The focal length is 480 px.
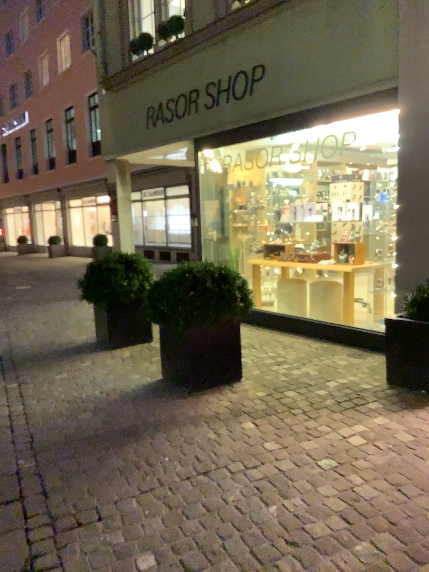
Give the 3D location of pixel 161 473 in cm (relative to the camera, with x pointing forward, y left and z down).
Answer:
(249, 27, 101)

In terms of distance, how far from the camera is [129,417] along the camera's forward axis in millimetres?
3238

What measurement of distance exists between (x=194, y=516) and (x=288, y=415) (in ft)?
3.82

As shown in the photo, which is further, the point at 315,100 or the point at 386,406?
the point at 315,100

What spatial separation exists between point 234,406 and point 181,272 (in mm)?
1077

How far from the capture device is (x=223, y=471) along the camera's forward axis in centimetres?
247

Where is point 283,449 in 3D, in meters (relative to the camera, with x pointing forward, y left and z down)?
(2.67, -0.39, 0.94)

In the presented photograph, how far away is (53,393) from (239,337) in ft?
6.43

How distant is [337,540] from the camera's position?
191cm

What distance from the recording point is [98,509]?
2.21m

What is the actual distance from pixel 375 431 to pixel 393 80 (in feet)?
9.65

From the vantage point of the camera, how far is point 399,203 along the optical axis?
13.4 ft

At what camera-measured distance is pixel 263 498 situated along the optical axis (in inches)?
87.3

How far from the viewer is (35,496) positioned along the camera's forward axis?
2354 millimetres

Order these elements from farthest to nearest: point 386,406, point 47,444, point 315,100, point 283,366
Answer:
point 315,100 > point 283,366 > point 386,406 > point 47,444

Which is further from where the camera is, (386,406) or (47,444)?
(386,406)

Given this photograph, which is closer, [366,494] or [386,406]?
[366,494]

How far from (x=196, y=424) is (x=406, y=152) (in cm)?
279

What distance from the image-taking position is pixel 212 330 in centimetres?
369

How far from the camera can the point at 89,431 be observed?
10.0ft

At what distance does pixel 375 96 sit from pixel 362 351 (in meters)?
2.29

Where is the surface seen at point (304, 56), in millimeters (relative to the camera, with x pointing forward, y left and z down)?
(4738, -893, -2214)

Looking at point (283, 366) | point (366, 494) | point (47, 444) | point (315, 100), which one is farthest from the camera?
point (315, 100)
